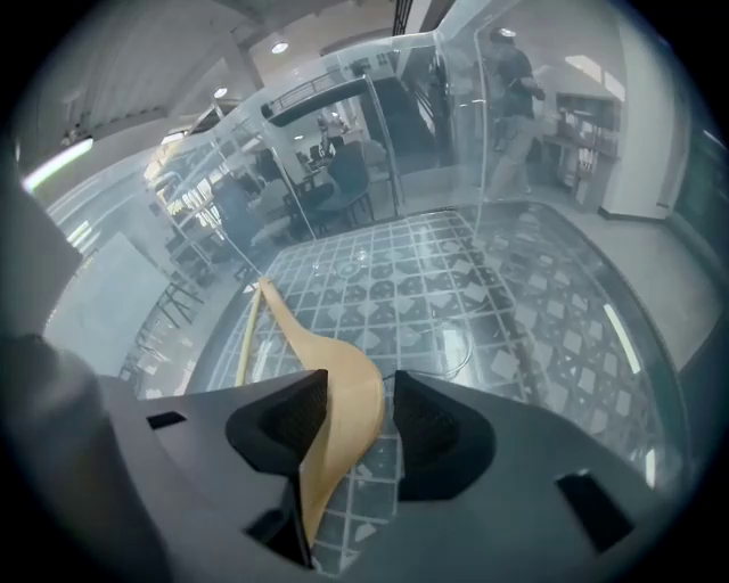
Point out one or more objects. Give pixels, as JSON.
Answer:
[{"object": "hanger", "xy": [341, 399]}]

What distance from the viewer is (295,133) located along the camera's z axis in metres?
0.295
